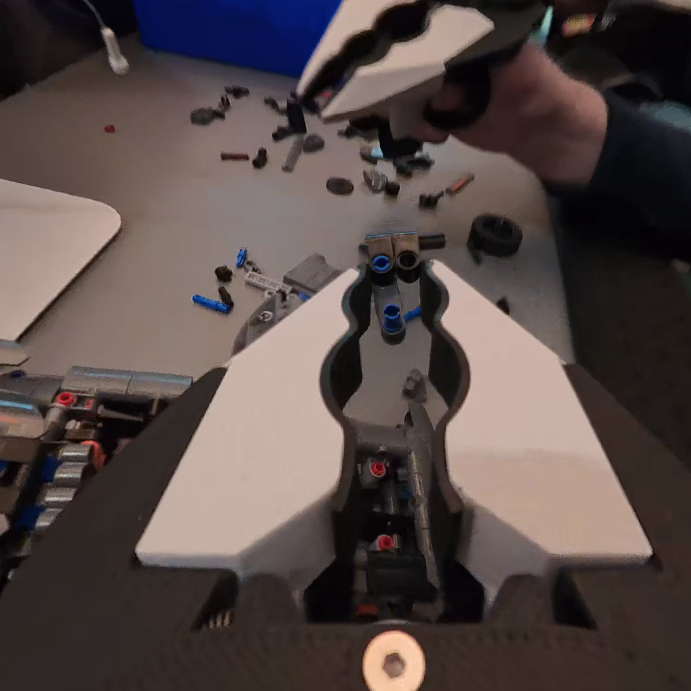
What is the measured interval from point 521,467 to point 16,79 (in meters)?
0.576

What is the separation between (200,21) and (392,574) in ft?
1.960

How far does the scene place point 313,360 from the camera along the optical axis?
0.318ft

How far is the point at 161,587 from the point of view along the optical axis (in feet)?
0.210

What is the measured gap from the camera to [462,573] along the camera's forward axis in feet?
0.659

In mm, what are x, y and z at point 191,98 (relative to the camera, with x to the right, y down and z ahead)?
(-152, -252, 514)

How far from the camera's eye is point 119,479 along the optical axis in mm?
78

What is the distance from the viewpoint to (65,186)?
389mm

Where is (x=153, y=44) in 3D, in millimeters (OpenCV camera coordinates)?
(-213, -345, 580)

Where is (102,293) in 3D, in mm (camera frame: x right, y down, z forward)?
(-145, -33, 322)

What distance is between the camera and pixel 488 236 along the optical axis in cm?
38.6

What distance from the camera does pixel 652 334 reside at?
321mm

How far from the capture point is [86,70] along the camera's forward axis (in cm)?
52.5

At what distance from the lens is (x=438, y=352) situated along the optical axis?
102 mm
